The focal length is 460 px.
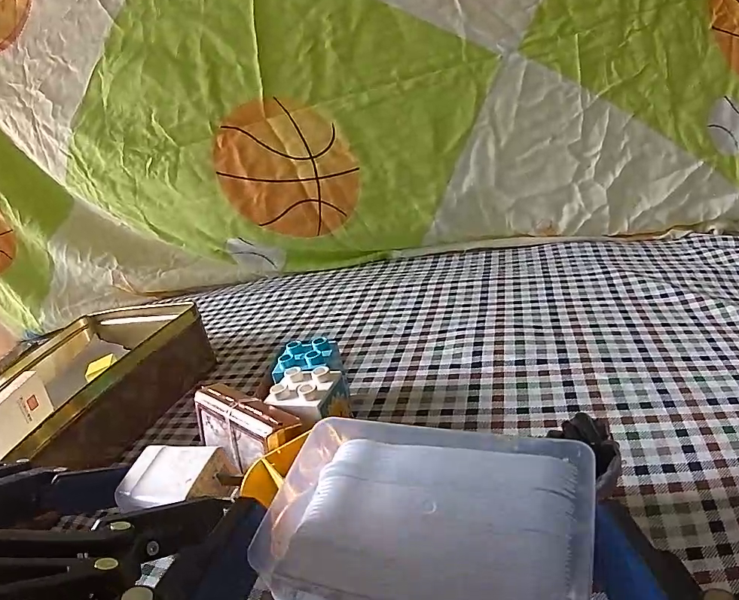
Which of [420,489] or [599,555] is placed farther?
[420,489]

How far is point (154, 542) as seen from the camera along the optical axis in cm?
12.8

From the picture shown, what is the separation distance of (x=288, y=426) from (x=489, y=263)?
1.051 feet

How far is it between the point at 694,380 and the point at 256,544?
0.243m

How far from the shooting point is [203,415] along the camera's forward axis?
0.224m

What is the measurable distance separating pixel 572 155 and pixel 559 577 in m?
0.434

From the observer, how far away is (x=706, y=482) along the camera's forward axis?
148 mm

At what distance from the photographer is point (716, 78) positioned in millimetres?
355

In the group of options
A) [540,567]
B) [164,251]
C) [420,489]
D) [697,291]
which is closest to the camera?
[540,567]

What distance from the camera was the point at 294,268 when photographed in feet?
1.745

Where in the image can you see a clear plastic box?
[436,522]

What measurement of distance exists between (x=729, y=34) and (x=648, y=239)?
0.902 ft

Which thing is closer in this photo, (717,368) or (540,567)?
(540,567)

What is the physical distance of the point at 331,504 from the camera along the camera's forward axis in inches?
4.31

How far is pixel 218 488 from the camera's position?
0.169 m

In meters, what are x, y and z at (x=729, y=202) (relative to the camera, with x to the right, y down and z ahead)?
(0.393, -0.130, 0.397)

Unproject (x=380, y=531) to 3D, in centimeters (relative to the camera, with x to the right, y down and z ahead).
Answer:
(0.2, 5.4, 10.0)

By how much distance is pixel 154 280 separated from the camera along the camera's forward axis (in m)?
0.568
